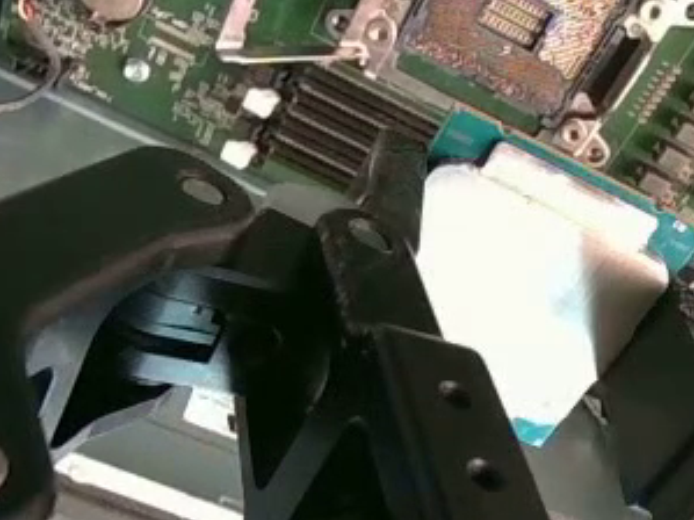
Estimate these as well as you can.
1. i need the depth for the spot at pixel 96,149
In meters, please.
about 0.303 meters
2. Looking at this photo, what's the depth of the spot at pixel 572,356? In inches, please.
about 5.8 inches
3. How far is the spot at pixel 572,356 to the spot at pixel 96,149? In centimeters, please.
about 20.0 centimeters
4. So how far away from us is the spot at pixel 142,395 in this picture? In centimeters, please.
about 11.0 centimeters
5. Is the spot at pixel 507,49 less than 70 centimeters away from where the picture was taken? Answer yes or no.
yes
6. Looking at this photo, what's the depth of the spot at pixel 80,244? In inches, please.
about 3.6 inches
